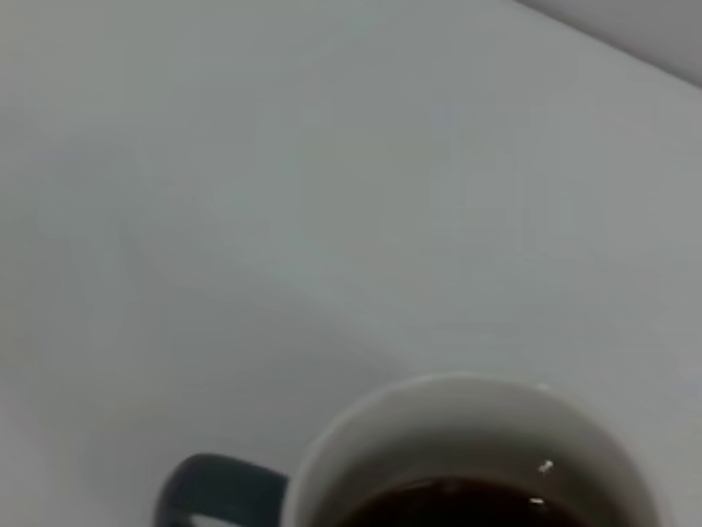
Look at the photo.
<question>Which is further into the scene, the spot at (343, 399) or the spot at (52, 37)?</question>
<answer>The spot at (52, 37).</answer>
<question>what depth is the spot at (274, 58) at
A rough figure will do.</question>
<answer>Around 48 centimetres.</answer>
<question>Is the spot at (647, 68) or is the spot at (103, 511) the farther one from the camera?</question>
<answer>The spot at (647, 68).</answer>
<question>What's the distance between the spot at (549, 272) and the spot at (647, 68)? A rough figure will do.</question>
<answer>Around 11 centimetres.</answer>
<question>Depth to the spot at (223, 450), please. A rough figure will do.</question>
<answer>Around 37 centimetres.</answer>
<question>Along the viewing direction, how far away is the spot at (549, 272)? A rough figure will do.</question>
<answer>Around 41 centimetres.</answer>
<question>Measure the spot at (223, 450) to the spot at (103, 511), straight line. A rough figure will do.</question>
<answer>Around 4 centimetres.</answer>
